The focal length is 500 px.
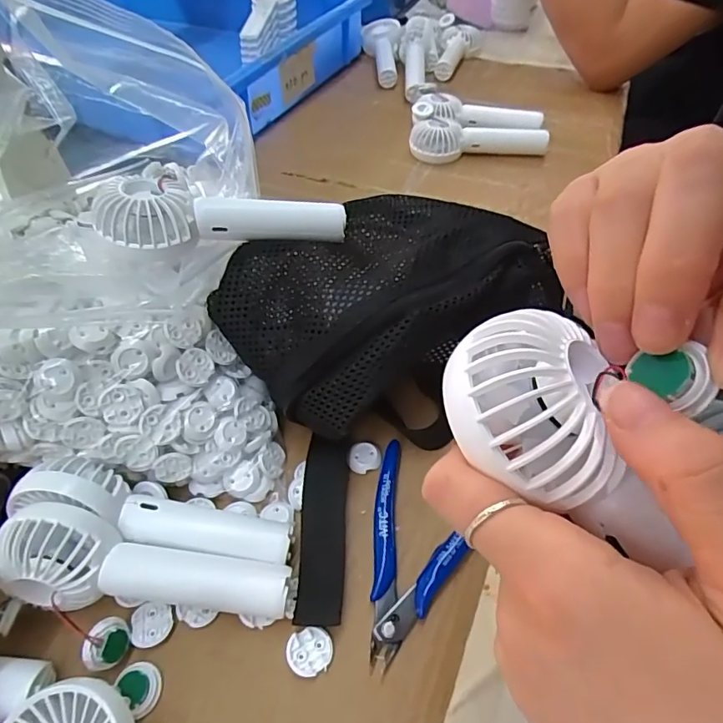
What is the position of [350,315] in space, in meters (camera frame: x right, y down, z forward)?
(-0.006, -0.025, 0.265)

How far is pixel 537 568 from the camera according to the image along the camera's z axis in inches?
4.42

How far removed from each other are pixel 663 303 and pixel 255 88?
20.39 inches

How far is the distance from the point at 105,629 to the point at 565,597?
22.7 cm

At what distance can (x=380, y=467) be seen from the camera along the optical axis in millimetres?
309

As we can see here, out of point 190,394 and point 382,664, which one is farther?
point 190,394

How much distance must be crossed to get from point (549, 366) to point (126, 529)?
23.0cm

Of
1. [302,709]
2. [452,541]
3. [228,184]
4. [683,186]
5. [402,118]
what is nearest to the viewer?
[683,186]

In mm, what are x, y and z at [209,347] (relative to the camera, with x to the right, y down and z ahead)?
(-91, -8, 297)

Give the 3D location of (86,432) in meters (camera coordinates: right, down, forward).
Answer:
(-0.147, 0.038, 0.266)

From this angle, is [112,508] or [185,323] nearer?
[112,508]

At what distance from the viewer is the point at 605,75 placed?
61.3cm

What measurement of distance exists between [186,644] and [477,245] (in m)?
0.271

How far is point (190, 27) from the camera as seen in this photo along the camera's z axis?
815 millimetres

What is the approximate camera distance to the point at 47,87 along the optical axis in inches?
12.99

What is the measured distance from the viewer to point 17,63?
316 millimetres

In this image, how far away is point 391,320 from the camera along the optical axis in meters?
0.263

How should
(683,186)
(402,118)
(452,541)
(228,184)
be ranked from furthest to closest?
(402,118) → (228,184) → (452,541) → (683,186)

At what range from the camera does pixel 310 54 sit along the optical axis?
1.965 ft

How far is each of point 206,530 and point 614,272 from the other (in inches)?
9.10

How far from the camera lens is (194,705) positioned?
238 millimetres

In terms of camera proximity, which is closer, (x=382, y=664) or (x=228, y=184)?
(x=382, y=664)

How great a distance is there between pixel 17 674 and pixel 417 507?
21.2 cm
